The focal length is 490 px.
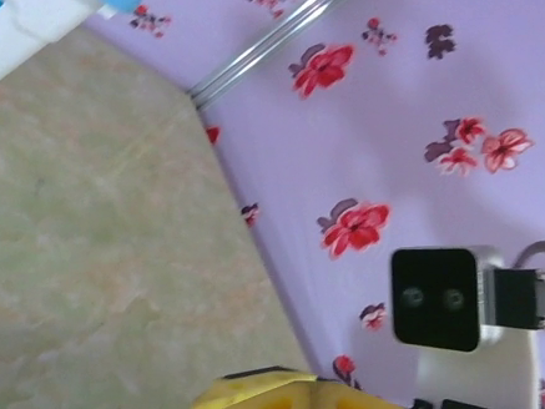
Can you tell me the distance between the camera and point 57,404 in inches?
13.21

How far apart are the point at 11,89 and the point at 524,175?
62.0cm

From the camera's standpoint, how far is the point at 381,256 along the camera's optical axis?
722mm

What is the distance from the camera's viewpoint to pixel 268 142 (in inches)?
33.51

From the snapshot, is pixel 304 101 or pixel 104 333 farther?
pixel 304 101

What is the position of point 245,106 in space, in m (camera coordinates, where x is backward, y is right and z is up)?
(-0.886, -0.047, 0.174)

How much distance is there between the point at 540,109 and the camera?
0.66 m

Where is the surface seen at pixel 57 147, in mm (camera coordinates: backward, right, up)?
(-497, -209, 55)

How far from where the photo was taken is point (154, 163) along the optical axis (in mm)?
633

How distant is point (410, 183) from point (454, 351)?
0.56 metres

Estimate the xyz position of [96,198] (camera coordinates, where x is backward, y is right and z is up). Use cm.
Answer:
(-49.9, -17.3, 0.5)

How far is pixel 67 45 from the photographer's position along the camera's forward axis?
24.66 inches

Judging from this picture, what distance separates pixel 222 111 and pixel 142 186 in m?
0.36

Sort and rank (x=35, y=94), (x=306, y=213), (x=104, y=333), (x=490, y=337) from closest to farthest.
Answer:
(x=490, y=337)
(x=104, y=333)
(x=35, y=94)
(x=306, y=213)

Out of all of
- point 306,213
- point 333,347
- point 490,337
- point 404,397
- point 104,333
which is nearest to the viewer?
point 490,337

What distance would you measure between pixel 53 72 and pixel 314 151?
400 mm

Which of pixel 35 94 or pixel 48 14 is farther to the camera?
pixel 35 94

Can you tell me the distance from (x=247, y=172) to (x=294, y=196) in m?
0.10

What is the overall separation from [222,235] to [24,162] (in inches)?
11.33

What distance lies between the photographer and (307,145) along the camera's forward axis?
0.81 metres

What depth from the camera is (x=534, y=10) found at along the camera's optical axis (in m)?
0.68

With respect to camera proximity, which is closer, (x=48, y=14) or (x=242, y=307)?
(x=48, y=14)

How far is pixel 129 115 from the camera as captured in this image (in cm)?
65.4
